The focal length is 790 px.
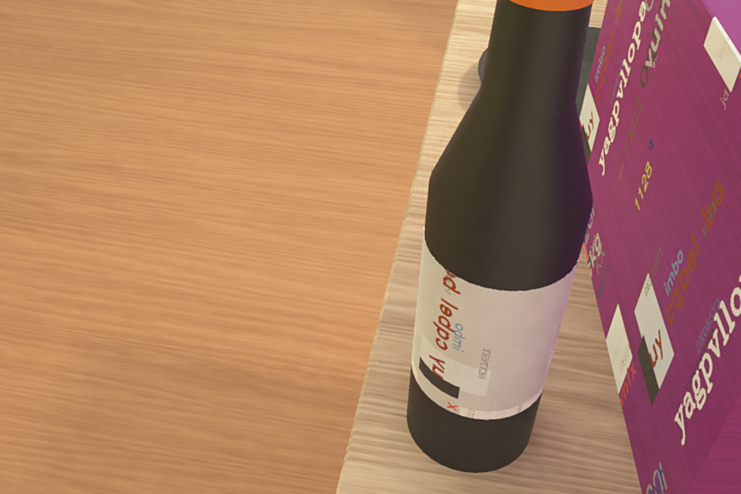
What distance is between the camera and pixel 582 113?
0.501 m

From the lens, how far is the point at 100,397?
1.255 meters

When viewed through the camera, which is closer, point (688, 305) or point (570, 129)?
point (570, 129)

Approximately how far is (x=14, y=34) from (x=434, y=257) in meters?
2.196

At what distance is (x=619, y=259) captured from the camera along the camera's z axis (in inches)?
15.99

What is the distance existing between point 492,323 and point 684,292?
8.3 cm

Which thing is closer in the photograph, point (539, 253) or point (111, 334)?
point (539, 253)

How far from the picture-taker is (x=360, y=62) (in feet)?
6.893

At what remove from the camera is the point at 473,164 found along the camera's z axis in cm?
26.7

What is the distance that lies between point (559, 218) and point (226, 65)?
1.911 metres

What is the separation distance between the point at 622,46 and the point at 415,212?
0.515 feet

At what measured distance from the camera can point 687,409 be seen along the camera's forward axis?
308mm

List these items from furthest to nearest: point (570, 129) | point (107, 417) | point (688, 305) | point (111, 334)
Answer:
point (111, 334), point (107, 417), point (688, 305), point (570, 129)

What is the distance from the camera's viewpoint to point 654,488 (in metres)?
0.339

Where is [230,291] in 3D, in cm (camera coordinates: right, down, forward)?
(-25.4, 8.1, 144.2)

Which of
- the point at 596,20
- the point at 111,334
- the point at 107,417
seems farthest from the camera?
the point at 111,334

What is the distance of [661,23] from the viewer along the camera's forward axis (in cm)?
36.2

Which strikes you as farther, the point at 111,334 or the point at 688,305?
the point at 111,334

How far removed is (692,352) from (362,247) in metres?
1.247

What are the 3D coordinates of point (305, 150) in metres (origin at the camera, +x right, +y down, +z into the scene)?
(-0.147, -0.216, 1.786)

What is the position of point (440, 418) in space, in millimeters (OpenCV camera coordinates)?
(30, 74, 344)

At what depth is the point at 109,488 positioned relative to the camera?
44.64 inches

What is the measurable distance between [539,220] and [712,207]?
0.246 ft
